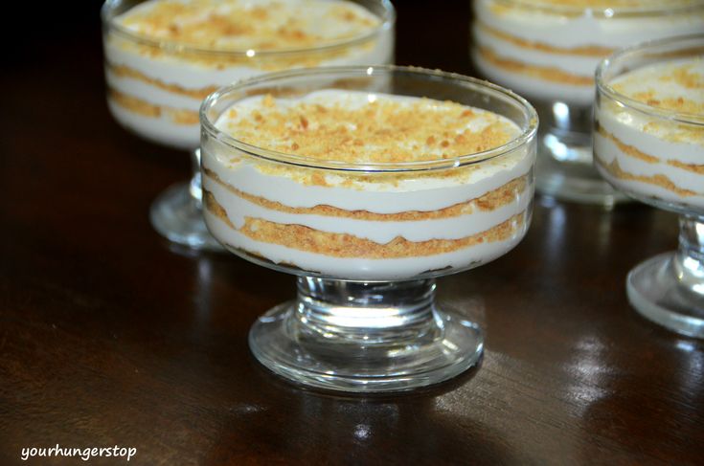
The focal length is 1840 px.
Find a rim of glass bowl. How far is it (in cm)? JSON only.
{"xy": [370, 166], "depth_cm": 49.8}
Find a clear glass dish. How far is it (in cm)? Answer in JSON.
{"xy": [348, 221], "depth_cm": 50.4}
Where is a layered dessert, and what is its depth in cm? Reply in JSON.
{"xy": [360, 198], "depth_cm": 50.0}
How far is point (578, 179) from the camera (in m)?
0.687
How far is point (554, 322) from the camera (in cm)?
57.5
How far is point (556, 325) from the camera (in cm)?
57.3
